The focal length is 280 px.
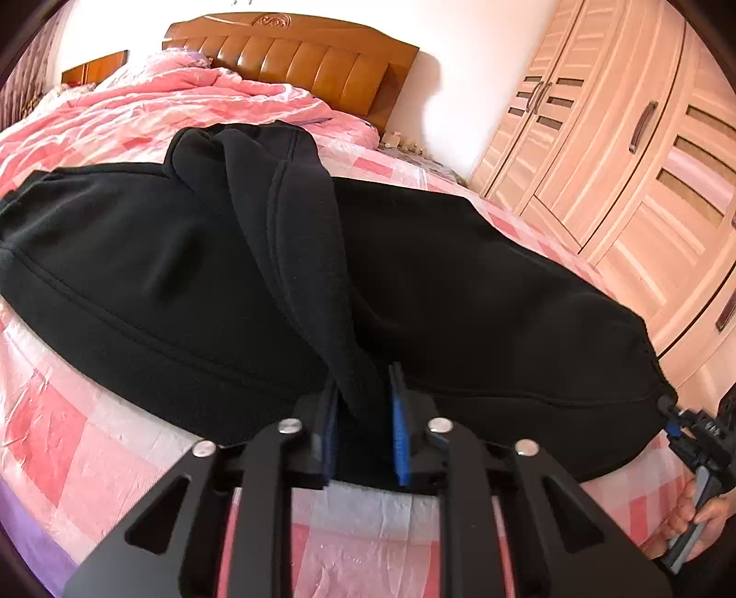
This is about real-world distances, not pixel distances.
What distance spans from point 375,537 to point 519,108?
5.670 ft

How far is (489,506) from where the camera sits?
4.7 cm

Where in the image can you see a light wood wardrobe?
(644, 152)

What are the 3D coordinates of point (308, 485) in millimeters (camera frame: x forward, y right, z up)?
(65, -16, -49)

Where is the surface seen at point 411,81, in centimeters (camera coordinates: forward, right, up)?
(126.8, 25.5, 130.5)

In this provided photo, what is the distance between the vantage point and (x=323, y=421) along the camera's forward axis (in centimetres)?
8.4

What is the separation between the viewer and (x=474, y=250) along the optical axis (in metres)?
0.262

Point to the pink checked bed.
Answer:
(83, 441)

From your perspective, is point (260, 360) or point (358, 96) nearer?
point (260, 360)

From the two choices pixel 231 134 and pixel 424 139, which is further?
pixel 424 139

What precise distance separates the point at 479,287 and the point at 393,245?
3.11 inches

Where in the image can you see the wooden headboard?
(299, 60)

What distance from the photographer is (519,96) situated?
109.2 cm

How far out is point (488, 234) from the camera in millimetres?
294

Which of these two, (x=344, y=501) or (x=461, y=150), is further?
(x=461, y=150)

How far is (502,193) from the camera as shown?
1.180 metres

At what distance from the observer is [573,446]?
0.472 feet

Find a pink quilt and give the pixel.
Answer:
[161, 101]

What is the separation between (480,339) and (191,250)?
0.208 m

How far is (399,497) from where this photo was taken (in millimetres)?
112

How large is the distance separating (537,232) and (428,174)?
259 mm
